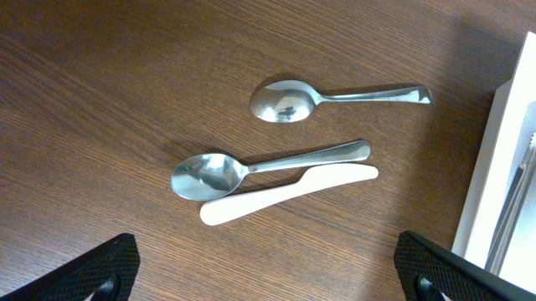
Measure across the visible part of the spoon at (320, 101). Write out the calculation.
Physical size ≈ 19.0 cm
Endpoints: (250, 101), (430, 101)
Size in the image = 430 − 250 = 180 px
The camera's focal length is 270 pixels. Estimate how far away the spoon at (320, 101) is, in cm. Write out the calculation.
Distance from the camera = focal length × physical size ÷ size in the image = 270 × 19.0 ÷ 180 = 28.5 cm
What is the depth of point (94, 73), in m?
0.261
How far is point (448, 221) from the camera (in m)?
0.274
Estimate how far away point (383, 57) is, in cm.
29.0
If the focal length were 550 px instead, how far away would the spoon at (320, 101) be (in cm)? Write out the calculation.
Distance from the camera = focal length × physical size ÷ size in the image = 550 × 19.0 ÷ 180 = 58.1 cm
